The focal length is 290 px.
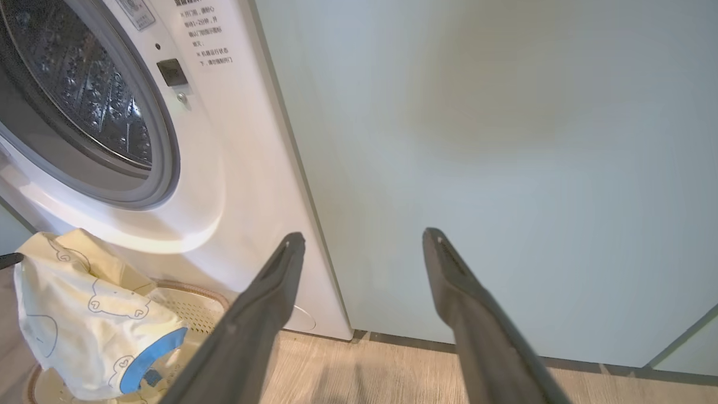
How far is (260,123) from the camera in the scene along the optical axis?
9.67 inches

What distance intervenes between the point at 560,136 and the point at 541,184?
4.3 cm

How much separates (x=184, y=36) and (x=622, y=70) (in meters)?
0.295

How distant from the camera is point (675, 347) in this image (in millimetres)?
325

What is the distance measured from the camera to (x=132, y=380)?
13.60 inches

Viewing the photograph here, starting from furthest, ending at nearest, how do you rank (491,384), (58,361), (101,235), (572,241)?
(101,235) → (58,361) → (572,241) → (491,384)

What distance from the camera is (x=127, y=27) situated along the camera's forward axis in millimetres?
233

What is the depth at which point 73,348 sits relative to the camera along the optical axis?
32.0 cm

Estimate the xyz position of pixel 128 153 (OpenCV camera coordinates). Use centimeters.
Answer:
(-37.5, -7.8, 46.4)

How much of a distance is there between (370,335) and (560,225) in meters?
0.398

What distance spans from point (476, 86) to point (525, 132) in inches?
1.97

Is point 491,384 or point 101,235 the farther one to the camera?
point 101,235

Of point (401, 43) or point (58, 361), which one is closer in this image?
point (401, 43)

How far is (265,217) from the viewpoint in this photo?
32.7cm

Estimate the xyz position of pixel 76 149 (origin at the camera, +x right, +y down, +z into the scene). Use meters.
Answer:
(-0.430, -0.081, 0.428)

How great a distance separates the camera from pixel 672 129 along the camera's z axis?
177 mm

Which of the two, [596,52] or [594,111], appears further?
[594,111]

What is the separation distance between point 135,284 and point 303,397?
31.0 cm

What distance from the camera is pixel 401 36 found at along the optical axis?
18.1 centimetres

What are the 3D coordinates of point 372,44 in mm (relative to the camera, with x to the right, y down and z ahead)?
(9, -103, 187)

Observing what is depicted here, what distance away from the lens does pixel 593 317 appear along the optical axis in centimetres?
32.0

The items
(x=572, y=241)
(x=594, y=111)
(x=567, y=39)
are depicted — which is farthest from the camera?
(x=572, y=241)

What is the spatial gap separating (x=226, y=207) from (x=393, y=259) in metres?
0.199
